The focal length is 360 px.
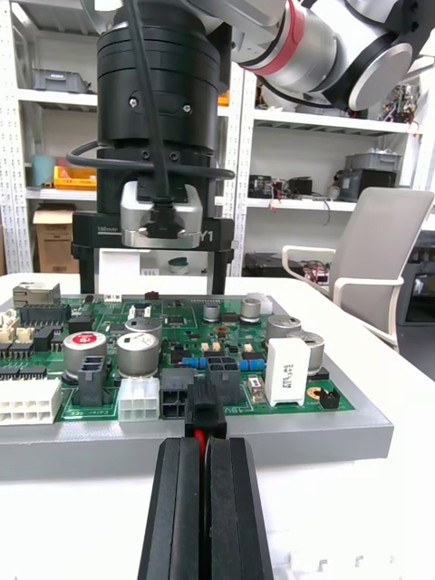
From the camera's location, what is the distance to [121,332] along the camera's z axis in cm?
20.3

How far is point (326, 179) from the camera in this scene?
2.818 metres

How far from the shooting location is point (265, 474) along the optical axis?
0.131m

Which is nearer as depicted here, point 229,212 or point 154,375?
point 154,375

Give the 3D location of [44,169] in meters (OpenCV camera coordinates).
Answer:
(-1.071, -0.752, 2.231)

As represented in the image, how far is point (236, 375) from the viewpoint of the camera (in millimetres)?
139

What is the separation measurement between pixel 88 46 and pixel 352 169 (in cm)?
200.1

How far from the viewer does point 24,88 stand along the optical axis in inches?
83.13

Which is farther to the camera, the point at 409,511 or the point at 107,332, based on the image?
the point at 409,511

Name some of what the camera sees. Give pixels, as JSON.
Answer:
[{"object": "red wire", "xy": [199, 436]}]

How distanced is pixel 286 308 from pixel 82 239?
20.91 inches

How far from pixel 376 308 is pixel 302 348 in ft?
3.950

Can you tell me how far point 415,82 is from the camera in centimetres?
245.6

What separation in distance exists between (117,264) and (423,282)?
2.189 metres

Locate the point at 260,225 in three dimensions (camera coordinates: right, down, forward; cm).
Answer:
(35.7, -49.3, 276.0)

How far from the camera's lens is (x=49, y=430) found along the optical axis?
0.120 meters

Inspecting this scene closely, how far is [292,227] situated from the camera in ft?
9.173

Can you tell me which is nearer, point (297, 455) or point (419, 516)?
point (297, 455)
